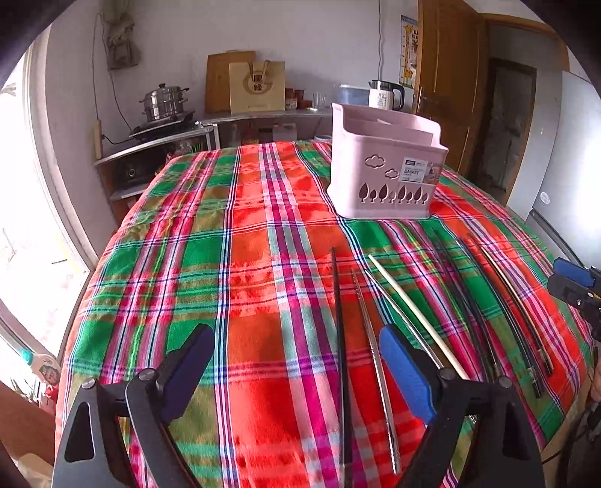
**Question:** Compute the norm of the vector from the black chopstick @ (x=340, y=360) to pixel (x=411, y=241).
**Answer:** Looks like 7.0 in.

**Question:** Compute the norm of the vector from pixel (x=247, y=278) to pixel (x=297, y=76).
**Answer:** Looks like 62.9 in.

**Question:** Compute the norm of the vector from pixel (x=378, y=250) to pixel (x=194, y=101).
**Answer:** Looks like 62.4 in.

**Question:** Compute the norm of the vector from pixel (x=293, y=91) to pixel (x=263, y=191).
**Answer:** Looks like 53.5 in.

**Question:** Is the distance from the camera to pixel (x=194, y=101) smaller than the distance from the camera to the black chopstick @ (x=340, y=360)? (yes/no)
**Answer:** no

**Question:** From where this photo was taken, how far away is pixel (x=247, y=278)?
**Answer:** Depth: 8.3 in.

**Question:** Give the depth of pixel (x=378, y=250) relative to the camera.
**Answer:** The depth is 9.6 in.

